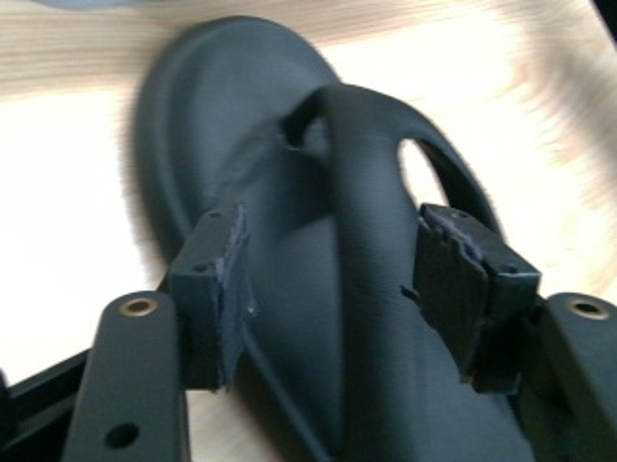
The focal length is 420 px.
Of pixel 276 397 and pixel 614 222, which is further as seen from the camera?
pixel 614 222

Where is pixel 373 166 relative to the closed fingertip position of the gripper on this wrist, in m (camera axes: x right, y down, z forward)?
(0.015, -0.023, 0.023)

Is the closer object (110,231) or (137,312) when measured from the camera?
(137,312)

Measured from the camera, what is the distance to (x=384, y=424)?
122 mm

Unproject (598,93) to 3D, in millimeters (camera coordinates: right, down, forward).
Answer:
(269, -128, 398)

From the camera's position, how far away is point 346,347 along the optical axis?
12.8cm

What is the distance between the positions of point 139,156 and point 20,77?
0.167ft

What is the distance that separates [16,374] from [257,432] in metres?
0.081

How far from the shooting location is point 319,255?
0.167 metres

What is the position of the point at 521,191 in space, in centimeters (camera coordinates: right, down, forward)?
(14.2, -2.6, 28.4)

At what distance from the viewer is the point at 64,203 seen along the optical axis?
13.9 centimetres

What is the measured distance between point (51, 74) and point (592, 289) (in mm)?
341

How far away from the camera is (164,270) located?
0.151 m

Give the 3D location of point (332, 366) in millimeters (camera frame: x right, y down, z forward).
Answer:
(8, 47, 145)

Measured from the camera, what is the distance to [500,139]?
0.949 feet

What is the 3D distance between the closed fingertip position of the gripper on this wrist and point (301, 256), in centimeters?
5.2

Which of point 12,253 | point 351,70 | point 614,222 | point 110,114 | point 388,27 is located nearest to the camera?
point 12,253

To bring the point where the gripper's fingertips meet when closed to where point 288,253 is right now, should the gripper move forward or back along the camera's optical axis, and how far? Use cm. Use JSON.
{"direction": "forward", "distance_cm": 4.8}

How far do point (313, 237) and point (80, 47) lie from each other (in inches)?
4.61

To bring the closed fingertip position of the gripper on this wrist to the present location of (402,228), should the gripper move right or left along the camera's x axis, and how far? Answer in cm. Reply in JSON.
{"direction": "right", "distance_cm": 2.4}

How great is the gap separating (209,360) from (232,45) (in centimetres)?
13.8

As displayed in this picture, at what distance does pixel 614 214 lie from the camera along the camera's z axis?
13.53 inches

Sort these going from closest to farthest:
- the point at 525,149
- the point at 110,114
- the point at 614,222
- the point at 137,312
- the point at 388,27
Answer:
the point at 137,312 < the point at 110,114 < the point at 388,27 < the point at 525,149 < the point at 614,222

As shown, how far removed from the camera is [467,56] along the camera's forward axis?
0.298m

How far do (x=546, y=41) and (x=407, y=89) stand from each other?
0.206 meters

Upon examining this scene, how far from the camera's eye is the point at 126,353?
0.059m

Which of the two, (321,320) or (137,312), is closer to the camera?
(137,312)
